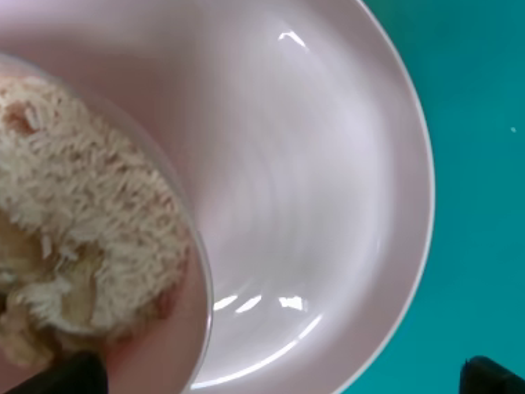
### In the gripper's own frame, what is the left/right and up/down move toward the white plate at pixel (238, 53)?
left: 0.5 in, up: 2.2 in

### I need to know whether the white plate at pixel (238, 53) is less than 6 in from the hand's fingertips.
yes

